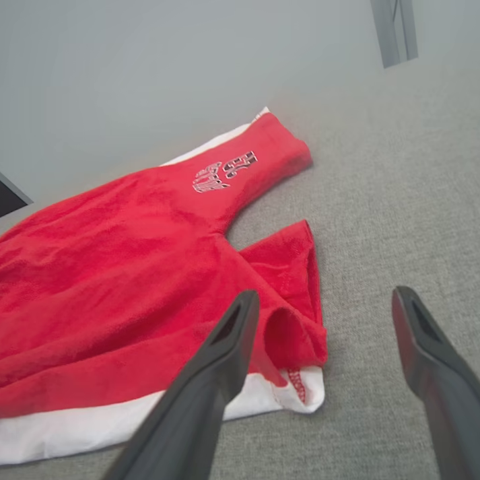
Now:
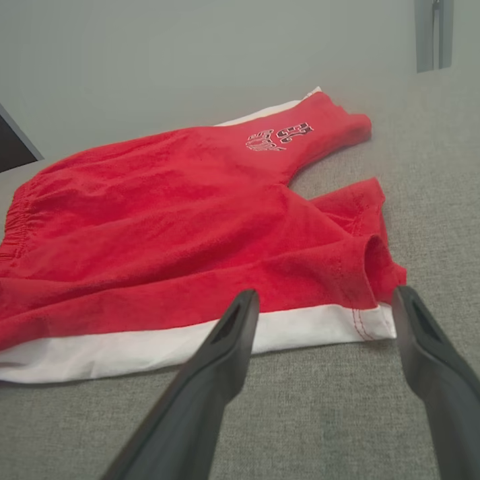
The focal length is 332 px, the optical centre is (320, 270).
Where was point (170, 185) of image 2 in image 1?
[117, 241]
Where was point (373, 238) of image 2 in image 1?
[280, 309]
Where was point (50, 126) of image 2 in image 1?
[31, 168]
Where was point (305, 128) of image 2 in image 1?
[250, 158]
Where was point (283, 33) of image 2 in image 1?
[241, 46]
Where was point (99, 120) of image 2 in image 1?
[76, 156]
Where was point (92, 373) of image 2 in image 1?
[45, 453]
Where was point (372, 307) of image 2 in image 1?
[286, 383]
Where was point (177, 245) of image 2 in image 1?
[115, 314]
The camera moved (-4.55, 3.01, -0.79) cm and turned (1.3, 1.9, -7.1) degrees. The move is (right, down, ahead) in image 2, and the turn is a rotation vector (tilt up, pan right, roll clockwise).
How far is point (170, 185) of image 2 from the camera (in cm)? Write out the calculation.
In image 1: (117, 241)
Lens distortion: small
Corrected for the turn = (117, 241) rotated by (-1.3, -1.9, 7.1) degrees = (107, 222)
Disparity in x = 107 - 170 = -63 px
Pixels from centre = 107 - 320 = -213 px
Depth = (focal length * move right - pixels from centre * move ahead) / disparity = (332 * (-4.55) - (-213) * (-0.79)) / (-63) = (-1510.6 - 168.27) / (-63) = -1678.87 / (-63) = 26.6 cm
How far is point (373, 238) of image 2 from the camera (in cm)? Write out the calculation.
In image 1: (280, 309)
Lens distortion: small
Corrected for the turn = (280, 309) rotated by (-1.3, -1.9, 7.1) degrees = (264, 311)
Disparity in x = 264 - 373 = -109 px
Pixels from centre = 264 - 320 = -56 px
Depth = (focal length * move right - pixels from centre * move ahead) / disparity = (332 * (-4.55) - (-56) * (-0.79)) / (-109) = (-1510.6 - 44.24) / (-109) = -1554.84 / (-109) = 14.3 cm
